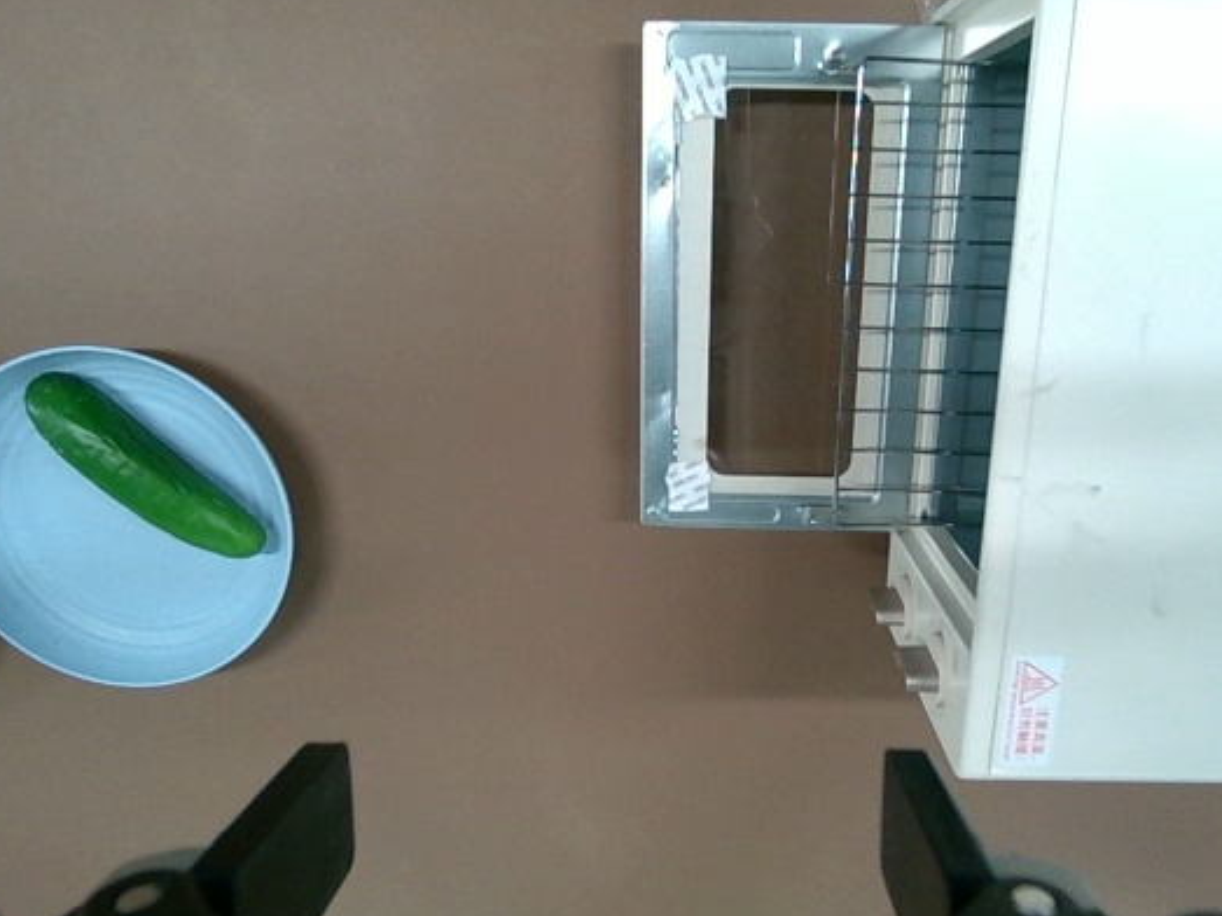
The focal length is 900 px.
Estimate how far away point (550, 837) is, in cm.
65.3
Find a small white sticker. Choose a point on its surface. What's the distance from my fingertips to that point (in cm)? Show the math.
Where the fingertips would meet: at (633, 750), depth ≈ 15.5 cm
Small white sticker: at (697, 75), depth ≈ 49.0 cm
Ahead = object depth − fingertip depth = 49.0 − 15.5 = 33.5 cm
Right of the fingertips ≈ 1.4 cm
Down from the fingertips ≈ -25.2 cm
Straight-line distance = √(ahead² + right² + down²) = √(33.5² + 1.4² + (-25.2)²) = 41.9 cm
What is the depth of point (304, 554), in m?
0.59
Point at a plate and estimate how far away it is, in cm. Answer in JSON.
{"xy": [75, 580], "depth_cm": 59.2}
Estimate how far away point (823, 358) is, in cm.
57.4
